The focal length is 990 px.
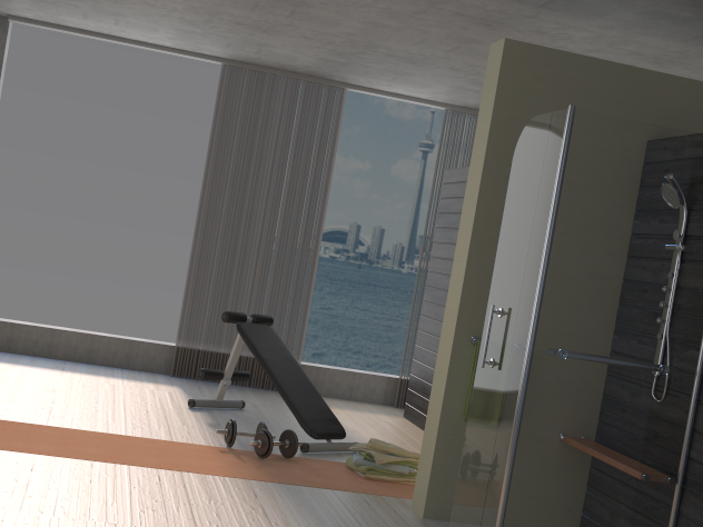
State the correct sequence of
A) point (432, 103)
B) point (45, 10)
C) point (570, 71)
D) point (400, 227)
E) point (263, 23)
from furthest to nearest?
point (400, 227)
point (432, 103)
point (45, 10)
point (263, 23)
point (570, 71)

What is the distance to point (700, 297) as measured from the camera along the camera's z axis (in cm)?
449

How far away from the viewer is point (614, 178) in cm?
436

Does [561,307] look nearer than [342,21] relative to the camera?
Yes

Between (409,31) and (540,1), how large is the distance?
1277 mm

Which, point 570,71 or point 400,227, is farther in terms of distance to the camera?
point 400,227

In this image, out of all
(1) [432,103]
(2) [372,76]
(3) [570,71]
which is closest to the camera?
(3) [570,71]

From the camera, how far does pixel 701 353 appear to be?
4.50 metres

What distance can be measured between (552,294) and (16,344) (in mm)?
5380

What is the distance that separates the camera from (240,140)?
28.0 ft

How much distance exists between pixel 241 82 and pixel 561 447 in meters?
5.09

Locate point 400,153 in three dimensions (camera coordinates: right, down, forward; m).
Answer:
(1.92, -4.27, 38.66)

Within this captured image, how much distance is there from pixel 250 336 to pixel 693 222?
338cm

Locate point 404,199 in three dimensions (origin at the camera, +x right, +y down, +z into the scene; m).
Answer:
(2.04, -2.49, 38.55)

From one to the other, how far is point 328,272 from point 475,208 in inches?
1346

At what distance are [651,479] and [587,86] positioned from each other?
2.04 m

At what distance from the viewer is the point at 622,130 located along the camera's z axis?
436 centimetres

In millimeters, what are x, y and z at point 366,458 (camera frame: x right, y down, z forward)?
(87, 1153, 5827)

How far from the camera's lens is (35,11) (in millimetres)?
7648

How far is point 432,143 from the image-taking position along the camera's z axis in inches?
1509

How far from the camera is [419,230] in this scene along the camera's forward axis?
126ft

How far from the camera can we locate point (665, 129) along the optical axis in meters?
4.41
